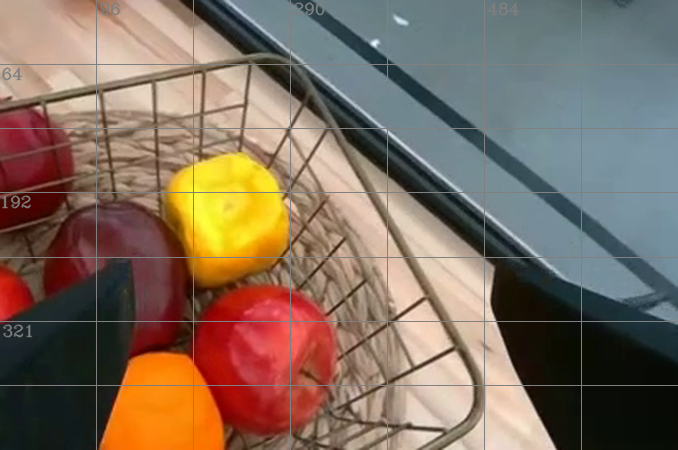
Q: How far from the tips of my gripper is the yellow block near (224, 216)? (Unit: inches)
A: 8.1 in
